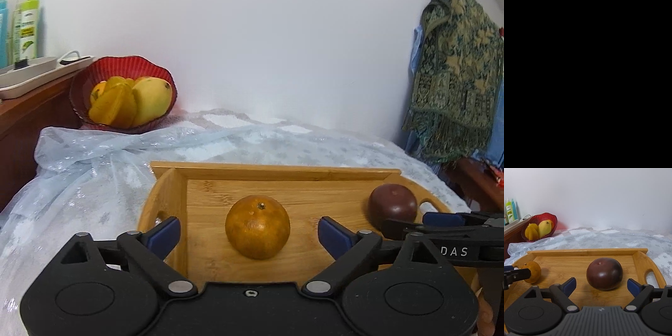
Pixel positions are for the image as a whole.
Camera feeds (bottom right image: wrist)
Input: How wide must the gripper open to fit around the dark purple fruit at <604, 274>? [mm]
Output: 64 mm
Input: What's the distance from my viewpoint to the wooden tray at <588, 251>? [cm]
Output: 26.3 cm
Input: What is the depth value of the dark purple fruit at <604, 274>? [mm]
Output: 158 mm
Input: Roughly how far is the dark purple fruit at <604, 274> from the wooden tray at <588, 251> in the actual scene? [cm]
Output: 11.9 cm
